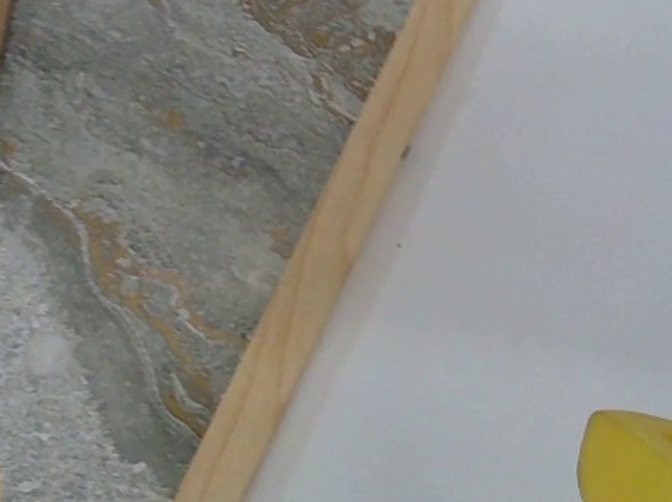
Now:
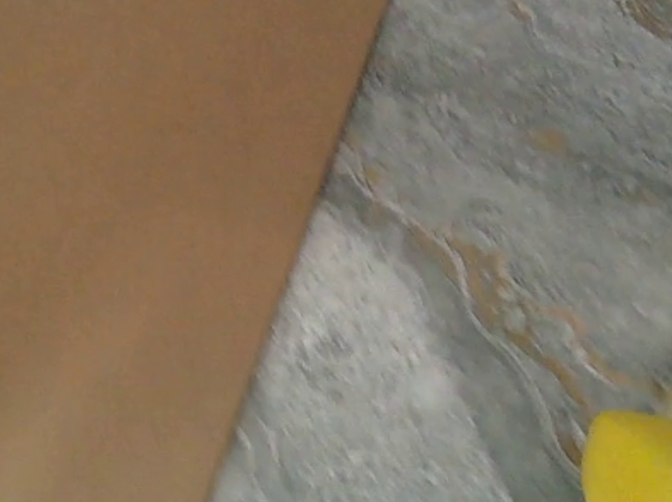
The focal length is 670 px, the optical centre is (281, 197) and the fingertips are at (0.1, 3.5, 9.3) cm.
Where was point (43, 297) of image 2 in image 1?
out of view
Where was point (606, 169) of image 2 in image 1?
[217, 147]
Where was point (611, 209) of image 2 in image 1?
[219, 183]
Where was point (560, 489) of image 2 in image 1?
[158, 438]
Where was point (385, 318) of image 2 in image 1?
[10, 285]
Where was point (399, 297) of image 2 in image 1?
[24, 265]
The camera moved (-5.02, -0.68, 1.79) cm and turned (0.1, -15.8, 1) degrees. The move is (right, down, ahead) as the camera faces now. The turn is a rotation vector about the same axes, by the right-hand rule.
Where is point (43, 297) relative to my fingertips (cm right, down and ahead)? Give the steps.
Match in image 1: out of view, so can't triangulate
Estimated depth ≈ 21.3 cm
Right of the camera = (x − centre x) × depth ÷ focal length = (43 − 281) × 21.3 ÷ 670 = -7.6 cm
Down from the camera = (y − centre y) × depth ÷ focal length = (297 − 197) × 21.3 ÷ 670 = 3.2 cm
From the fingertips = (right, down, depth) − fingertips = (-7.6, 3.2, 21.3) − (0.1, 3.5, 9.3) = (-7.7, -0.3, 12.0) cm
If I closed now, would that point be between the fingertips? no
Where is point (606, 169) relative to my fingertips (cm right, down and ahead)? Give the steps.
Match in image 1: (217, 147)
Lens distortion: small
With the camera's turn undone = (217, 147) rotated by (-0.1, 15.8, -1) degrees = (402, 147)
Shift in x = 402 − 606 = -204 px
Pixels from centre = 402 − 281 = 121 px
Depth = (focal length × move right − pixels from centre × move ahead) ÷ shift = (670 × (-5.02) − 121 × 1.79) ÷ (-204) = (-3363.4 − 216.59) ÷ (-204) = -3579.99 ÷ (-204) = 17.5 cm
Right of the camera = (x − centre x) × depth ÷ focal length = (606 − 281) × 17.5 ÷ 670 = 8.5 cm
Down from the camera = (y − centre y) × depth ÷ focal length = (169 − 197) × 17.5 ÷ 670 = -0.7 cm
From the fingertips = (right, down, depth) − fingertips = (8.5, -0.7, 17.5) − (0.1, 3.5, 9.3) = (8.4, -4.2, 8.2) cm
If I closed now, would that point be between the fingertips? no
